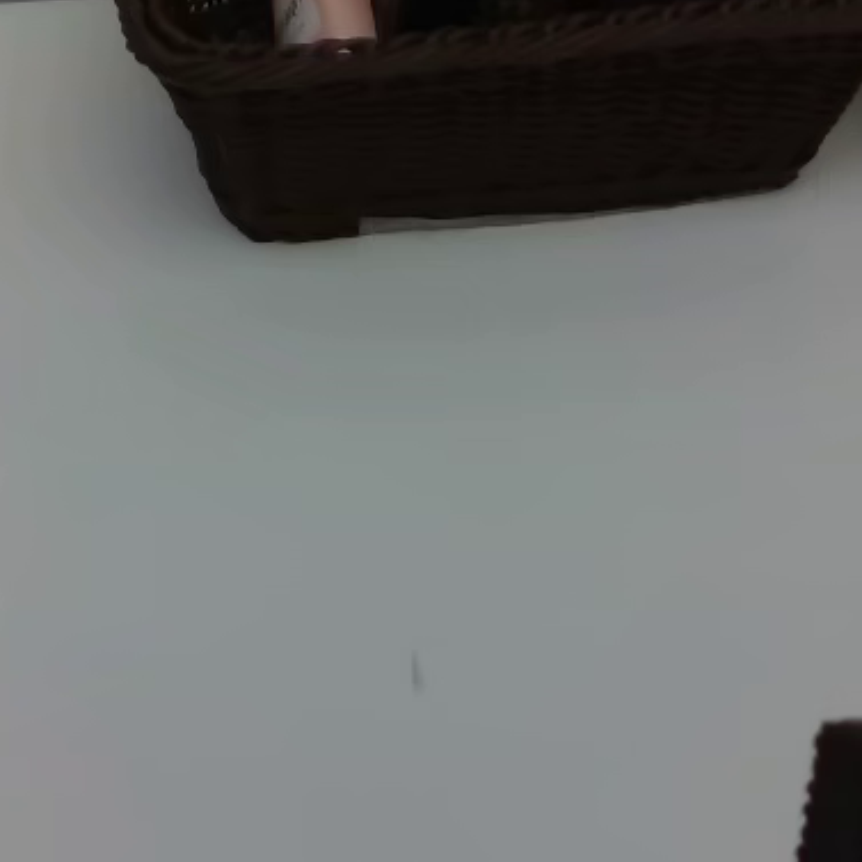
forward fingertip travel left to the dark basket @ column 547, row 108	15.7 inches.
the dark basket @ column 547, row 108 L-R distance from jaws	Right 3.2 inches.
